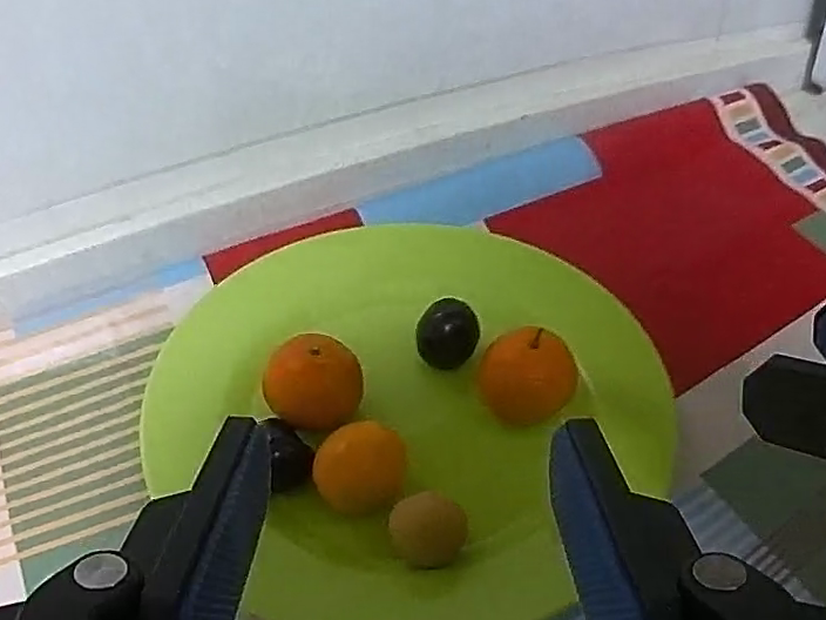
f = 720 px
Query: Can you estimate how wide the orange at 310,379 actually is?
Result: I'd say 4.0 centimeters.
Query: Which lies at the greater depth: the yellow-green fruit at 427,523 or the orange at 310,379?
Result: The orange is the more distant one.
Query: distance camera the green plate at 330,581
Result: It's about 23.0 centimeters away.
